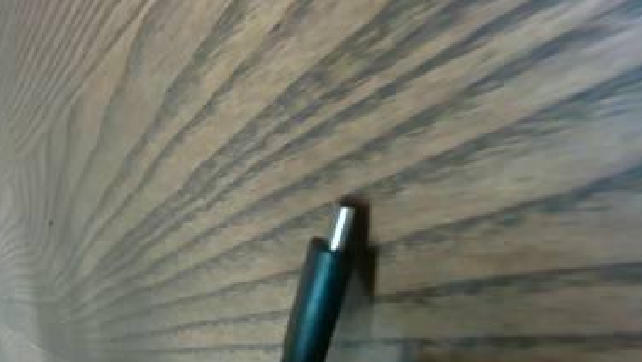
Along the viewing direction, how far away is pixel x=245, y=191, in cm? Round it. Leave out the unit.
12
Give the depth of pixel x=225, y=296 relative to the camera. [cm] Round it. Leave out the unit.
14
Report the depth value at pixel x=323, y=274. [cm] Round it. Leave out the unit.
9
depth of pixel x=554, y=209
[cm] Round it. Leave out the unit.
7
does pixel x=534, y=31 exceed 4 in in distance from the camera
No.
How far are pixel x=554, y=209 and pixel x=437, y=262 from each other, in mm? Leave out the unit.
20
